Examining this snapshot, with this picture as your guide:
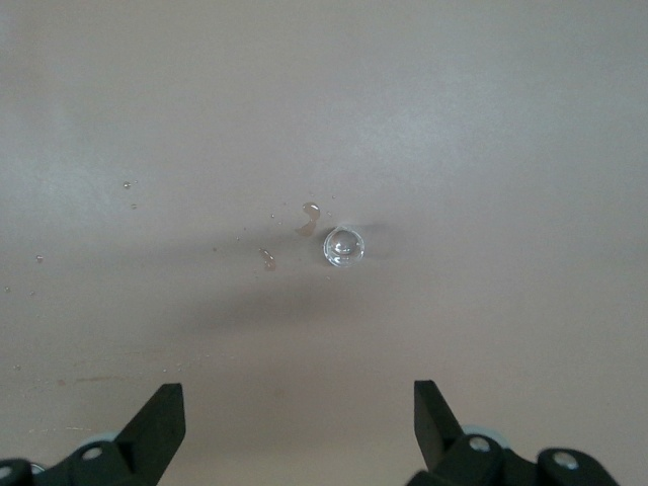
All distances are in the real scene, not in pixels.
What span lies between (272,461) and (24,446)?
1.341ft

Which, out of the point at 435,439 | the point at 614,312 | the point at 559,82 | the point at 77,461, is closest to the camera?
the point at 77,461

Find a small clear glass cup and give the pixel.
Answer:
[344,247]

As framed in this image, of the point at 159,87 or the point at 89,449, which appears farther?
the point at 159,87

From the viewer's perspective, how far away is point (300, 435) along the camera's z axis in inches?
23.76

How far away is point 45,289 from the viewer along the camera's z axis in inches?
23.14

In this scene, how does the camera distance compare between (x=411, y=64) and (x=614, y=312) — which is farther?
(x=614, y=312)

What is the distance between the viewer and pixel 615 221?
0.520 metres

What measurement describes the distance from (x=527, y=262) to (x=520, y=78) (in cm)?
24.3

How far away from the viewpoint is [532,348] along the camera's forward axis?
21.98 inches

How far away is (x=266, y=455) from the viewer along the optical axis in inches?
24.12

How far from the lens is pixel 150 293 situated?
0.579 meters

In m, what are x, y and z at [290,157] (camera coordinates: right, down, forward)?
(-0.049, -0.119, 0.533)

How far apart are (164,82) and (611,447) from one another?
2.717ft

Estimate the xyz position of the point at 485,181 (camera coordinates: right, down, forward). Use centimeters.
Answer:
(21.3, -8.4, 52.3)

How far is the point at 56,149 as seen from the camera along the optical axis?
0.551 meters

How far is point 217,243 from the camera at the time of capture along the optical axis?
55.9cm

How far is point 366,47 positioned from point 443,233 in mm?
266
